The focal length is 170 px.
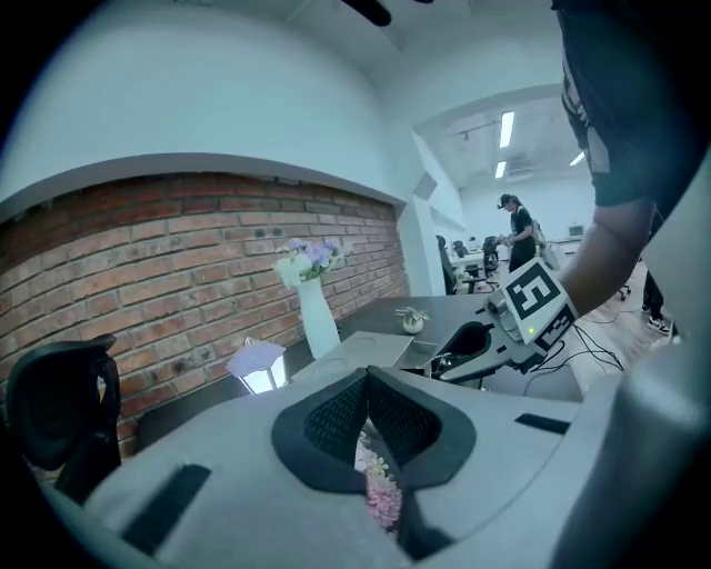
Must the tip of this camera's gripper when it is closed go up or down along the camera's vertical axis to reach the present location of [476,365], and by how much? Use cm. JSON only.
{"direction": "down", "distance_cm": 5.1}

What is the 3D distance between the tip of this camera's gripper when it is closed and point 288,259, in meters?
0.403

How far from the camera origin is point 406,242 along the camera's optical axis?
141.7cm

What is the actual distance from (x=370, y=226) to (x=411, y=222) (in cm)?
45.2

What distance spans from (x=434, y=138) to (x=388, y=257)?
10.145ft

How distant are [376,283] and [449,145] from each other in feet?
12.152

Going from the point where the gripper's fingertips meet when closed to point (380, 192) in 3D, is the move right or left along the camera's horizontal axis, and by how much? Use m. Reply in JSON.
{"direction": "right", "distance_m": 0.131}

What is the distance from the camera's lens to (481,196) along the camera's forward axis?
164.77 inches

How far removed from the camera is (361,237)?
1027mm

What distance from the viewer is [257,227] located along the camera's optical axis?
22.09 inches

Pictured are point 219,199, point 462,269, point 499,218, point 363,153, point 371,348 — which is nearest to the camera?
point 371,348

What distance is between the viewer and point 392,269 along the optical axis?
4.221 ft

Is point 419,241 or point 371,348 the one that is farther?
point 419,241

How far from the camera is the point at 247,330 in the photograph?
51.3cm

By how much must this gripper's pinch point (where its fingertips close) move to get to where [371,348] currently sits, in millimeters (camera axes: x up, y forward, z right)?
(-106, 298, 23)

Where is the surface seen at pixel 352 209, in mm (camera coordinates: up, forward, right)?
(467, 984, -40)

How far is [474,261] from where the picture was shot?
209.4cm

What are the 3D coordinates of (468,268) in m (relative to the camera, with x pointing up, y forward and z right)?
(0.231, 2.079, 1.499)

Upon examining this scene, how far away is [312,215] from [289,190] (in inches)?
6.15

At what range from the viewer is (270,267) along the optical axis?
597 millimetres

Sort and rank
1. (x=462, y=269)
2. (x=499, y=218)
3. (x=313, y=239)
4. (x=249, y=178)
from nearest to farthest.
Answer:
(x=249, y=178) → (x=313, y=239) → (x=462, y=269) → (x=499, y=218)

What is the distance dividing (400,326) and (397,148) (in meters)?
1.457

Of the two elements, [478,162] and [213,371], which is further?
[478,162]

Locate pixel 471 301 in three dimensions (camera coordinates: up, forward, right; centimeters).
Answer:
(-7.3, 66.0, 49.4)

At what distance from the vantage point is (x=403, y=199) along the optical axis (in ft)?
4.161

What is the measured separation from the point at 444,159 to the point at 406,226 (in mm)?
3415

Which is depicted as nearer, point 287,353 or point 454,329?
point 454,329
